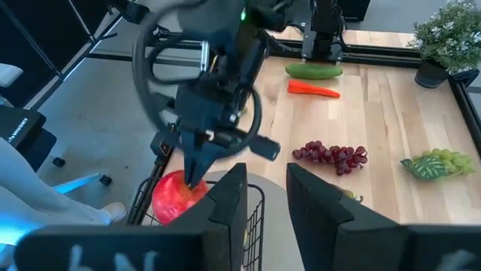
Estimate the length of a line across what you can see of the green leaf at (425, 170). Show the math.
Actual size ≈ 4.9 cm
Edge pixels: (422, 156), (427, 179)
Size in the image = √((427 − 422)² + (179 − 156)²) = 24 px
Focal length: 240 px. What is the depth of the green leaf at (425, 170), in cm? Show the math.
Depth = focal length × actual size ÷ size in the image = 240 × 4.9 ÷ 24 = 49.0 cm
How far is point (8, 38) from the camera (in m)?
1.686
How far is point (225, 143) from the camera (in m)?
0.300
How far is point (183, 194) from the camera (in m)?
0.314
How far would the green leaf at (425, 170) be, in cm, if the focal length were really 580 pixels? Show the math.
Depth = focal length × actual size ÷ size in the image = 580 × 4.9 ÷ 24 = 118.4 cm
